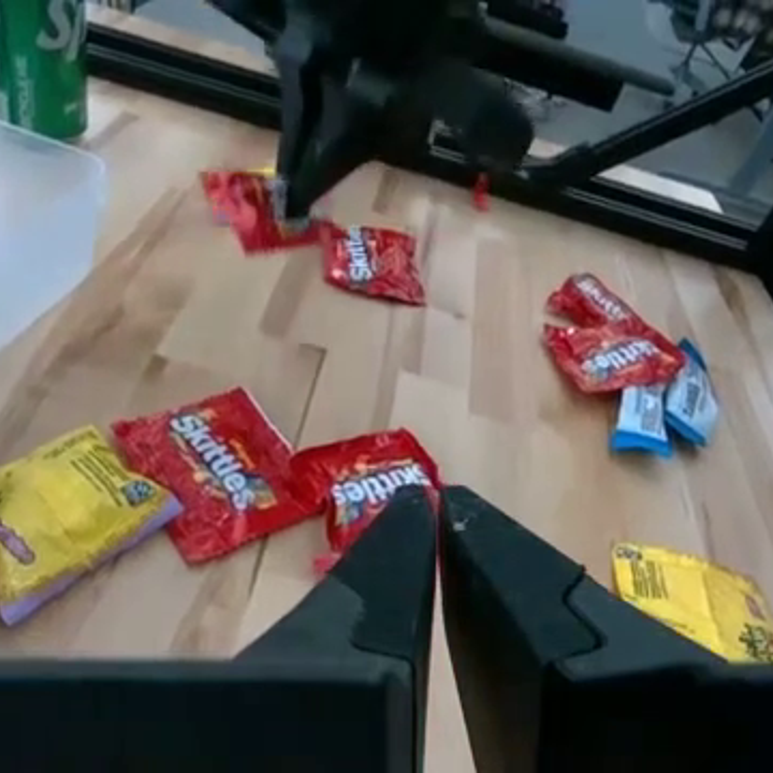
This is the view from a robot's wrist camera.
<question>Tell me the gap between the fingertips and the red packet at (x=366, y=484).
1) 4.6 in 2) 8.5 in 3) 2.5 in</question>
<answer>2</answer>
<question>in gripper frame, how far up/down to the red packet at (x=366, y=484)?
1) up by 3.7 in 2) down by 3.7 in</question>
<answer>2</answer>
